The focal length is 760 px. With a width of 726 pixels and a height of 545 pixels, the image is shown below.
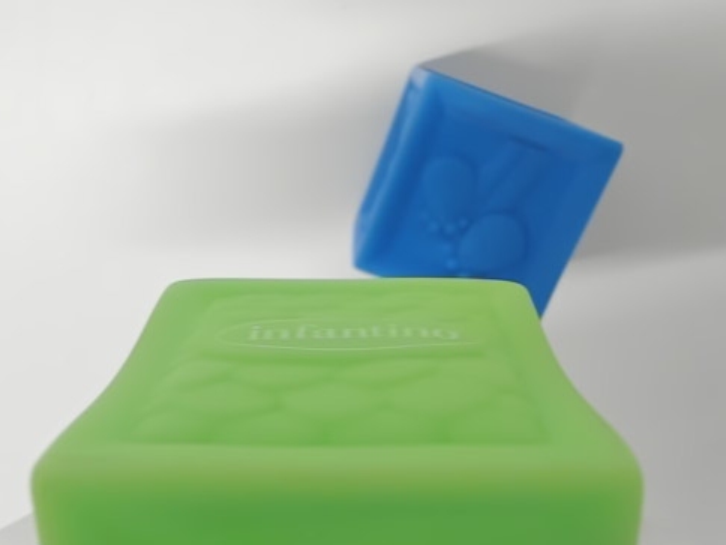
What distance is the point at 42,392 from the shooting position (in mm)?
267

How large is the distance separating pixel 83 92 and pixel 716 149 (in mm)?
201

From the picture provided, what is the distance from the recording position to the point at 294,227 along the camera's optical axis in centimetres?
25.0

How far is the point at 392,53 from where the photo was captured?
9.24 inches

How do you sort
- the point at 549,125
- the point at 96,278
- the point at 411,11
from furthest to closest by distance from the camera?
the point at 96,278 → the point at 411,11 → the point at 549,125

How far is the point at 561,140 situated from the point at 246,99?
0.10 m

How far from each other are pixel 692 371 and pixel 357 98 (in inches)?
5.86

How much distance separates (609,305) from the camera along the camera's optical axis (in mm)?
259

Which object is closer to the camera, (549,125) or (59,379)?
(549,125)

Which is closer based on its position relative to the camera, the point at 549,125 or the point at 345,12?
the point at 549,125

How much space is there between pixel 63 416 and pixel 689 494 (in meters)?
0.23

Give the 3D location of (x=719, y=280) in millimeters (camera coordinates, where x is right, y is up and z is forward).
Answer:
(119, -2, 257)

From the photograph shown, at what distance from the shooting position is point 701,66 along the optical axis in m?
0.24

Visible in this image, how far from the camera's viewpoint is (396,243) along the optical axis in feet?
0.66

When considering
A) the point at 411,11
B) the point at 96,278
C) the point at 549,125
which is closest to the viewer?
the point at 549,125

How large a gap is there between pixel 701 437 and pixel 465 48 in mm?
161

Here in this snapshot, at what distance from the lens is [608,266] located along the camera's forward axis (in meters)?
0.26

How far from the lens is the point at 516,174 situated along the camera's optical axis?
0.20 m

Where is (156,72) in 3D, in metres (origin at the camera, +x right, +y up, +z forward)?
(-0.064, 0.062, 0.236)

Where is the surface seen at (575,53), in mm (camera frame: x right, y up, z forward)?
(65, 68, 235)

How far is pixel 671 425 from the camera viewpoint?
0.895 feet

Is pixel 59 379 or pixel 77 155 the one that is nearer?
pixel 77 155

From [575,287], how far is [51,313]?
177 millimetres
